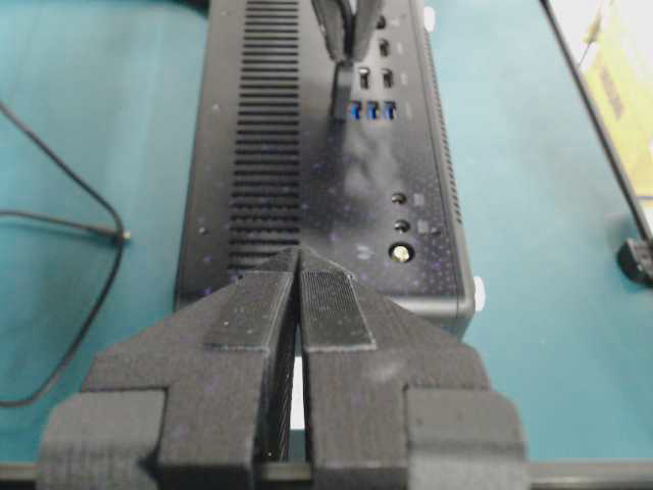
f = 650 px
Input: Which is farther out, the blue ports at <372, 108> or the spot at <457, 88>?
A. the blue ports at <372, 108> B. the spot at <457, 88>
Output: B
Input: Calculate the distance from the spot at <404, 65> to the blue ports at <372, 108>.
A. 36 mm B. 93 mm C. 58 mm D. 150 mm
Output: A
Input: how far between the spot at <457, 88> and the spot at <594, 443>
A. 739 mm B. 357 mm
Output: B
Input: Could you estimate how far the spot at <456, 259> is from the camera?
A. 128 mm B. 587 mm C. 60 mm D. 274 mm
Output: D
